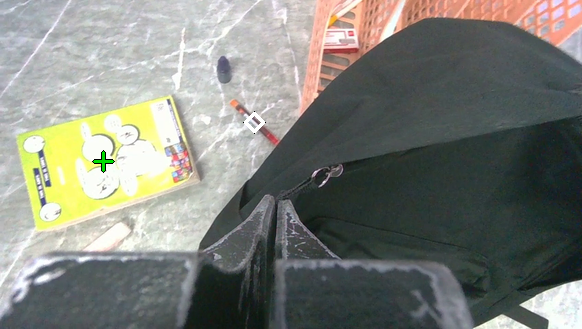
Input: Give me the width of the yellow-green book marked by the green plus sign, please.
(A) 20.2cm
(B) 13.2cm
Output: (B) 13.2cm
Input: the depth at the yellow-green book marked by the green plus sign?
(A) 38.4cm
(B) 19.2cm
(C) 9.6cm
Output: (A) 38.4cm
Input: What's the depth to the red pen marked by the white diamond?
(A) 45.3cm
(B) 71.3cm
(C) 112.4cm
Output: (A) 45.3cm
